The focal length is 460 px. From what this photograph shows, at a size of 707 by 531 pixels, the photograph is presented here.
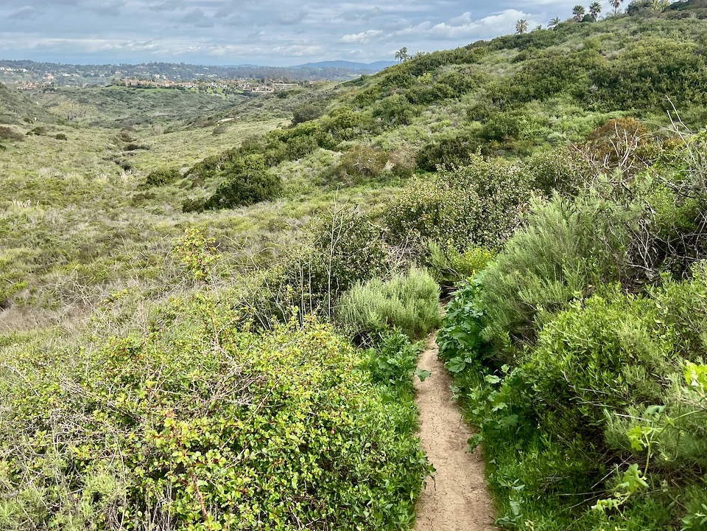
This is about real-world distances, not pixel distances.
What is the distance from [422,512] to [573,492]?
1.04 m

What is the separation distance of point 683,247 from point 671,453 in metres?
2.58

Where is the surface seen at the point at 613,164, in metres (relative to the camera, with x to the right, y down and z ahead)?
(5.36, -2.08, 9.80)

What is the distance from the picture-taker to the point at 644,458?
2680mm

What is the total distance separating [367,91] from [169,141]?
23.0 meters

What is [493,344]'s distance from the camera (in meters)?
4.78

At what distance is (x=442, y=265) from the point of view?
7850 millimetres

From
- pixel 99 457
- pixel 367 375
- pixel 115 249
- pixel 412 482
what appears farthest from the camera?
pixel 115 249

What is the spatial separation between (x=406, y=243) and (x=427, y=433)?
4723 mm

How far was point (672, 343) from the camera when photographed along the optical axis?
8.68 ft

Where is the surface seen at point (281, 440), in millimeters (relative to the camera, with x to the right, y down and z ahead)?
(-446, 1081, 2859)

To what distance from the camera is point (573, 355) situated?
3.07m

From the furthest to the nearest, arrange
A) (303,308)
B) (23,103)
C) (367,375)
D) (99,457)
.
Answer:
(23,103) > (303,308) > (367,375) > (99,457)

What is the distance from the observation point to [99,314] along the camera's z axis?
15.6 feet

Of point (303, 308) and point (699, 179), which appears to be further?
point (303, 308)

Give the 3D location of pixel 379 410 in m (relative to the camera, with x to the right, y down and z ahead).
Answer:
(0.22, 1.23, 3.95)

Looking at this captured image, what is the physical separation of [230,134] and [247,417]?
4095 centimetres

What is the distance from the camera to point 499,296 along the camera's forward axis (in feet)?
15.5

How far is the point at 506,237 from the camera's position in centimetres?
777

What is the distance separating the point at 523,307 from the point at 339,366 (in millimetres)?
1828

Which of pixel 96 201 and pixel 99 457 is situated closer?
pixel 99 457

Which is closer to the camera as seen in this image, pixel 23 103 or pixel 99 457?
pixel 99 457

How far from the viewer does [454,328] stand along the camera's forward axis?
5344 mm
